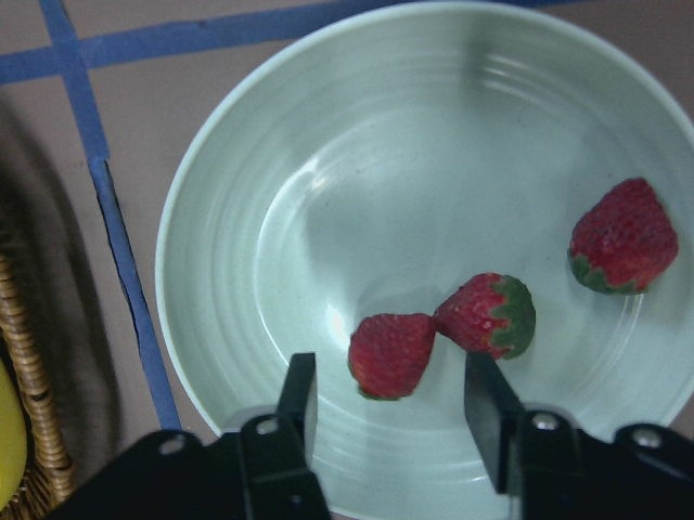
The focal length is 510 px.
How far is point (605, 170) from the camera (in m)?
0.171
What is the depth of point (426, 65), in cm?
16.2
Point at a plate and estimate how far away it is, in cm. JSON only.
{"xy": [420, 146], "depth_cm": 17.8}
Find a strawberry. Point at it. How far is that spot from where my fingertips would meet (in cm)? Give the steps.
Where the fingertips would meet: at (392, 381), depth ≈ 15.9 cm
Strawberry: at (622, 246), depth ≈ 16.4 cm
Ahead = object depth - fingertip depth = 16.4 - 15.9 = 0.5 cm
Right of the fingertips ≈ 7.5 cm
Down from the fingertips ≈ -4.2 cm
Total distance = sqrt(ahead^2 + right^2 + down^2) = sqrt(0.5^2 + 7.5^2 + (-4.2)^2) = 8.6 cm
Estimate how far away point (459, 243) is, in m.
0.190
